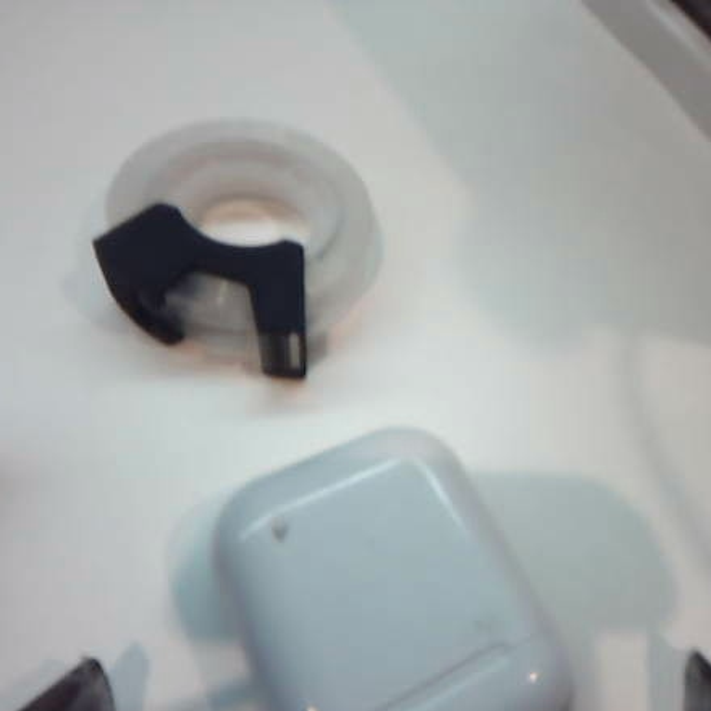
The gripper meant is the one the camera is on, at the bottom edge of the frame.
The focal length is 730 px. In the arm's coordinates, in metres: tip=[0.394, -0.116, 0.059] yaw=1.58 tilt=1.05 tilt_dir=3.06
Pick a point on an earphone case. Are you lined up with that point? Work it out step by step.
Earphone case: at (388, 614)
Spot straight below the gripper: (391, 690)
Gap right in the image ≈ -0.001 m
Gap up in the image ≈ 0.009 m
Image right, in the arm's axes = (cos(yaw), sin(yaw)) = (cos(1.58), sin(1.58)) = (-0.009, 1.000)
Image up, in the arm's axes = (-sin(yaw), cos(yaw)) = (-1.000, -0.009)
Move = gap right × image right + gap up × image up = -0.001 × (-0.009, 1.000) + 0.009 × (-1.000, -0.009) = (-0.009, -0.001) m
Target = tip + move = (0.394, -0.116) + (-0.009, -0.001) = (0.385, -0.117) m
Distance to move = √((-0.009)² + (-0.001)²) = 0.009 m
Lined up (within 0.02 m)? 0.009 < 0.02, so yes
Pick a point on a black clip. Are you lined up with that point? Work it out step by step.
Black clip: at (239, 265)
Spot straight below the gripper: (391, 690)
Gap right in the image ≈ -0.032 m
Gap up in the image ≈ 0.069 m
Image right, in the arm's axes = (cos(yaw), sin(yaw)) = (cos(1.58), sin(1.58)) = (-0.009, 1.000)
Image up, in the arm's axes = (-sin(yaw), cos(yaw)) = (-1.000, -0.009)
Move = gap right × image right + gap up × image up = -0.032 × (-0.009, 1.000) + 0.069 × (-1.000, -0.009) = (-0.069, -0.033) m
Target = tip + move = (0.394, -0.116) + (-0.069, -0.033) = (0.325, -0.149) m
Distance to move = √((-0.069)² + (-0.033)²) = 0.076 m
Lined up (within 0.02 m)? 0.076 ≥ 0.02, so no
